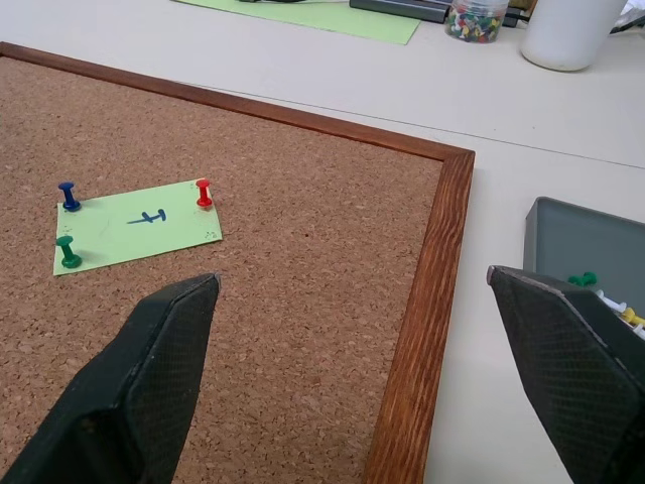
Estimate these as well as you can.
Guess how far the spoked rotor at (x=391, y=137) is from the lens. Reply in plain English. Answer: I can't spot any spoked rotor.
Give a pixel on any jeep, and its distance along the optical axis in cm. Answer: I don't see any jeep in this image.
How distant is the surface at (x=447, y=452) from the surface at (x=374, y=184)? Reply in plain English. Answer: Measured point to point, the surface at (x=374, y=184) and the surface at (x=447, y=452) are 14.0 centimetres apart.
